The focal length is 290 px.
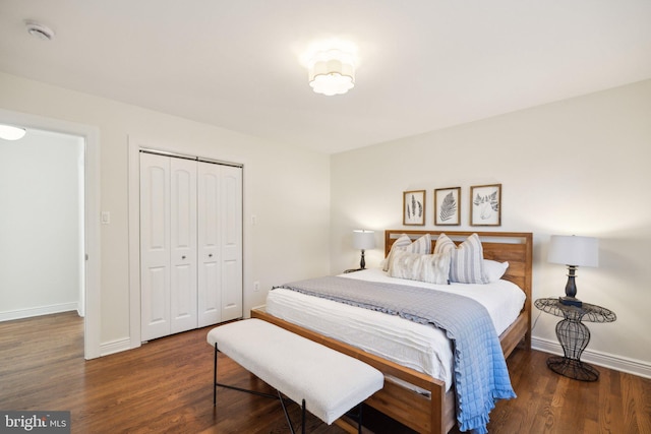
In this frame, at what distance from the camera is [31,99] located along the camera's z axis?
2352 millimetres

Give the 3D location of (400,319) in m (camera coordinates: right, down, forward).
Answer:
(0.46, 0.63, 1.76)

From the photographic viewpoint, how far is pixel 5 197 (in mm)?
3629

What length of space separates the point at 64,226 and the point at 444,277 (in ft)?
16.3

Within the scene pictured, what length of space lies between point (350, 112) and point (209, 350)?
280cm

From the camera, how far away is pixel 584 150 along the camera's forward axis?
2615mm

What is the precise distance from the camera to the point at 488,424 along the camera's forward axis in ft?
5.83

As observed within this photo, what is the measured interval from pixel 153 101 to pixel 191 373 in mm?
2501

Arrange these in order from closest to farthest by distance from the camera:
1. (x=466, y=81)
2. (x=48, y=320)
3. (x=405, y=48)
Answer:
(x=405, y=48)
(x=466, y=81)
(x=48, y=320)

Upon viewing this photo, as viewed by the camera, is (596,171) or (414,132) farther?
(414,132)

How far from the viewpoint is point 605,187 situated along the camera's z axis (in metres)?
2.51

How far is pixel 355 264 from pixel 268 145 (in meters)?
2.21

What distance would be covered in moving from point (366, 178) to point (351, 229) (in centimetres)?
83

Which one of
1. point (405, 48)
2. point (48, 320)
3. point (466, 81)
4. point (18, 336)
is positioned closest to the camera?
point (405, 48)

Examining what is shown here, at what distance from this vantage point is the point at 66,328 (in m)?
3.34

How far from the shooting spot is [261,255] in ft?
12.8

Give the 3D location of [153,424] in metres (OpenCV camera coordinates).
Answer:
(-1.05, 1.27, 1.76)

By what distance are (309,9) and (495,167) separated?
2561 millimetres

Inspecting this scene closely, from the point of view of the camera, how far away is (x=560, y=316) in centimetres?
250

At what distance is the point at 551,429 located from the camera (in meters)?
1.72

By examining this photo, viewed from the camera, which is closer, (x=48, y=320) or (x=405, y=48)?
(x=405, y=48)

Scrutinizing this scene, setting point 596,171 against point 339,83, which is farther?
point 596,171

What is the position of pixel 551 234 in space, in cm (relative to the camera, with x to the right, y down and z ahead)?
(217, 17, 276)
